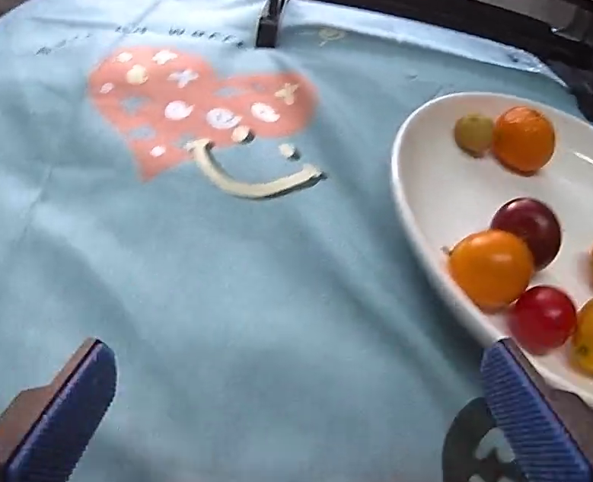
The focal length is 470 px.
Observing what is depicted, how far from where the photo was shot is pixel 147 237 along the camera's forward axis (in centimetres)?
21.5

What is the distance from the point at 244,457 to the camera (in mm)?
157

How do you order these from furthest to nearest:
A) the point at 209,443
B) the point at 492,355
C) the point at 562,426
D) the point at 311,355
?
1. the point at 311,355
2. the point at 209,443
3. the point at 492,355
4. the point at 562,426

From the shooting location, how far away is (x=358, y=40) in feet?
1.342

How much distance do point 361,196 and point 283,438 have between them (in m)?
0.143

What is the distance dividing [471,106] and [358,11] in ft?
0.776

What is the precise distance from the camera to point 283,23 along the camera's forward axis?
0.415m

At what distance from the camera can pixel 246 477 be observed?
0.500 ft

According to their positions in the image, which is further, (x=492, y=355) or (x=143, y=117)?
(x=143, y=117)

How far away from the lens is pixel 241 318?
19.6 cm

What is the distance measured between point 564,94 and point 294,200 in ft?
1.234

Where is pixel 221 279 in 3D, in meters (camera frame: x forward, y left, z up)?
(0.207, 0.033, -0.017)

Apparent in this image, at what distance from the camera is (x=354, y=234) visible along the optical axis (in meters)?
0.238

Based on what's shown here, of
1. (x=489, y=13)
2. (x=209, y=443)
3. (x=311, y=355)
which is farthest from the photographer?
(x=489, y=13)

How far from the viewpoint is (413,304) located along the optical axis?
0.211 m

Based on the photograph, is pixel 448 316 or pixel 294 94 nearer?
pixel 448 316

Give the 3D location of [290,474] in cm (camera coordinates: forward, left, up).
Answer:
(15.6, 0.2, -8.5)

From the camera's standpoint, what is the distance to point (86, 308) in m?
0.183

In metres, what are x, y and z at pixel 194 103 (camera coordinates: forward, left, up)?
(0.287, 0.066, 0.088)

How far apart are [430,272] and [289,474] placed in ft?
0.320

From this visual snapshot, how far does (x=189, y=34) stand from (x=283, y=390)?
1.026 ft

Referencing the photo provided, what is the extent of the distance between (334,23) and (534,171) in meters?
0.251

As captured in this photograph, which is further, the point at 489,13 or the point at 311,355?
the point at 489,13
